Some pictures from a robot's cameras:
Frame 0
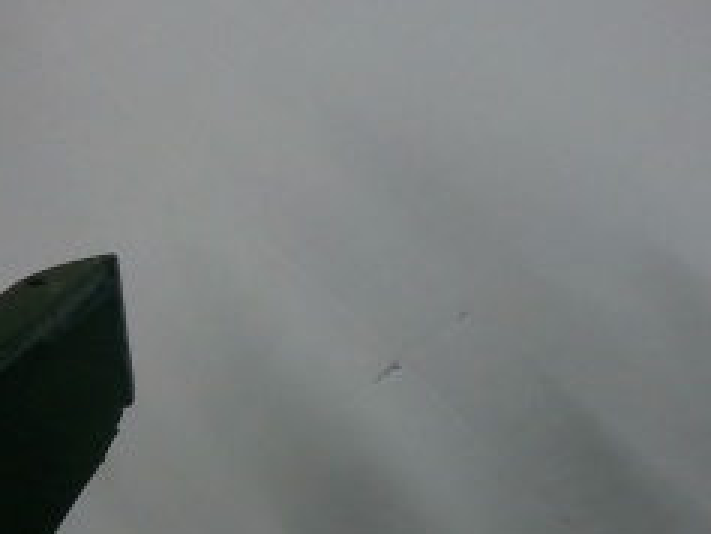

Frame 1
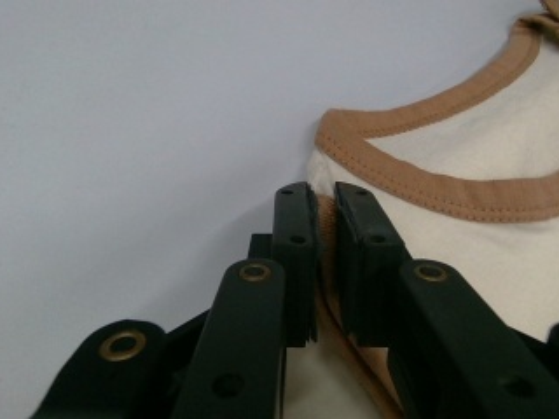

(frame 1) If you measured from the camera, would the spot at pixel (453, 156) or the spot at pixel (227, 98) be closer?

the spot at pixel (453, 156)

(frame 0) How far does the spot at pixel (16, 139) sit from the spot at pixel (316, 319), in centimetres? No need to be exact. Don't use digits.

ten centimetres

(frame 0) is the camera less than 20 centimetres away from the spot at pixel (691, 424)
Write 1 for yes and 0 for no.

1

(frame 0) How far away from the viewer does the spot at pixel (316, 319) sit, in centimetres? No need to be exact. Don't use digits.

fourteen centimetres

